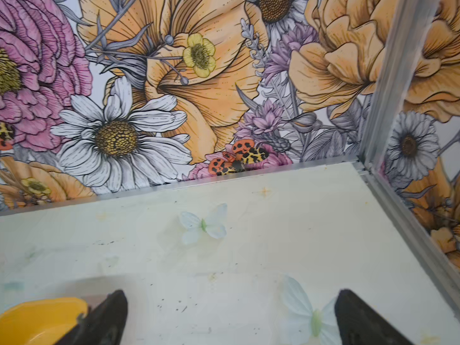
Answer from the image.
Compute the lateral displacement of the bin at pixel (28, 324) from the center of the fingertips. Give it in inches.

For the bin at pixel (28, 324): 12.0 in left.

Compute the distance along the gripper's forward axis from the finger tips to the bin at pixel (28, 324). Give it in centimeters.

I'd say 12.3 cm.

